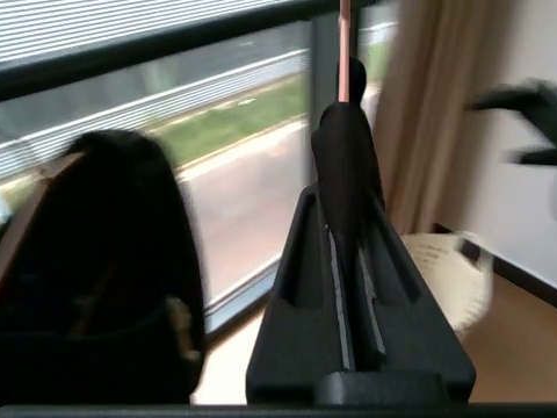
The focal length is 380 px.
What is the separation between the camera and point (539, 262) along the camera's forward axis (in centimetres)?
135.0

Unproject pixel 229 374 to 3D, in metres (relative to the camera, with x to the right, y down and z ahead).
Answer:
(-0.167, 0.573, 1.310)

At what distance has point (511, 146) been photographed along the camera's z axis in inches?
48.11

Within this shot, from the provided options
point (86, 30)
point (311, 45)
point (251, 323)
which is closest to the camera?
point (86, 30)

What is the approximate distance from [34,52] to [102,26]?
0.113m

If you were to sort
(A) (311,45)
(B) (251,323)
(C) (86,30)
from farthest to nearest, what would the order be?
1. (B) (251,323)
2. (A) (311,45)
3. (C) (86,30)

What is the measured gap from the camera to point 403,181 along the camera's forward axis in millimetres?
1289

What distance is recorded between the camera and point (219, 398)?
4.044 feet

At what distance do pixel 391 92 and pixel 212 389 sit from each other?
1113mm

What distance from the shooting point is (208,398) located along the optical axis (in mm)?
1234

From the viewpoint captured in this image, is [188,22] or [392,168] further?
[392,168]

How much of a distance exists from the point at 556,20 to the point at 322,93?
67.0 cm

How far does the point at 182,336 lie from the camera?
17.72 inches

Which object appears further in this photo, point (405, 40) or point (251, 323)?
point (251, 323)

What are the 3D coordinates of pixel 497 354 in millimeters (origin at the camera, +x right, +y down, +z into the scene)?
(797, 532, 1293)

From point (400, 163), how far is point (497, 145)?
36.2 centimetres

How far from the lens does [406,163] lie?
4.090ft

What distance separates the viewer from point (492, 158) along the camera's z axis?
128.4cm

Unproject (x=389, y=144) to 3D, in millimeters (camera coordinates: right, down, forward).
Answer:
(355, -206, 1173)

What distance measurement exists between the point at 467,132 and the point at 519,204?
328mm

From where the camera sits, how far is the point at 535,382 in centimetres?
120.8

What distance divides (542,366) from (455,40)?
1152 mm
